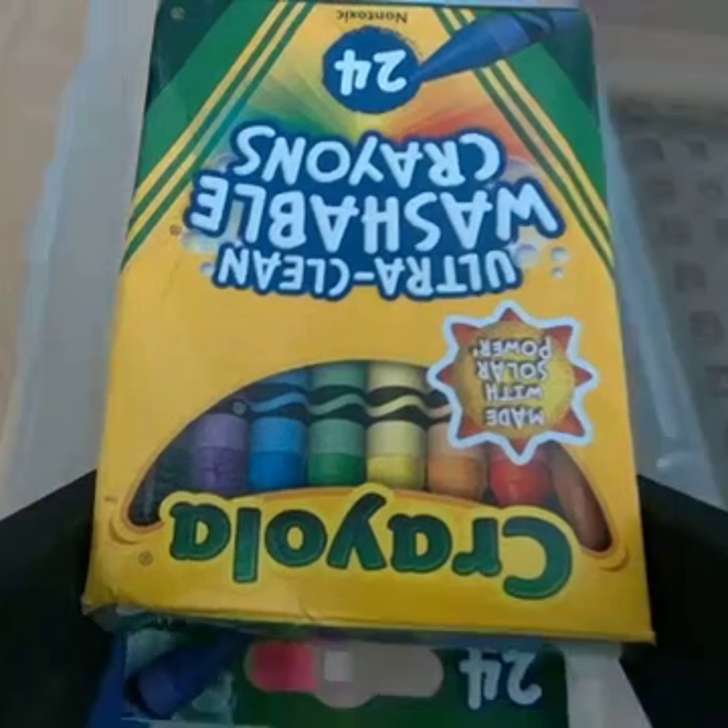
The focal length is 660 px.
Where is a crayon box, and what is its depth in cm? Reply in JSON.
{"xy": [367, 462], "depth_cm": 8.2}
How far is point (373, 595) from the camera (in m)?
0.076
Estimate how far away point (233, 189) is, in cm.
9.3
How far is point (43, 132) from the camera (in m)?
0.193
